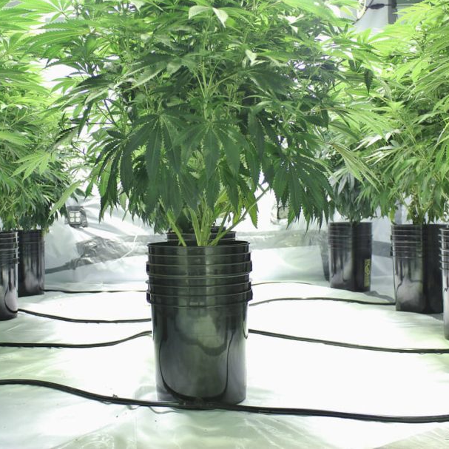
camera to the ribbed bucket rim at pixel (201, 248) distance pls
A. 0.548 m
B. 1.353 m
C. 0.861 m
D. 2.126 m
D
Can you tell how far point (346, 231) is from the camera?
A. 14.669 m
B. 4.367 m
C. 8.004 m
B
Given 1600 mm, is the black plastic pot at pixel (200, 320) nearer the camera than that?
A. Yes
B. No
B
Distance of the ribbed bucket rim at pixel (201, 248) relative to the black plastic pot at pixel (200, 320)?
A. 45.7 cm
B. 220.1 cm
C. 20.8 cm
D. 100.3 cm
C
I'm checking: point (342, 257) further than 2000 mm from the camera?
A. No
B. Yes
B
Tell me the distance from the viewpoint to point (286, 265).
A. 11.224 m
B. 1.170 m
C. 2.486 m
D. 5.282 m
D
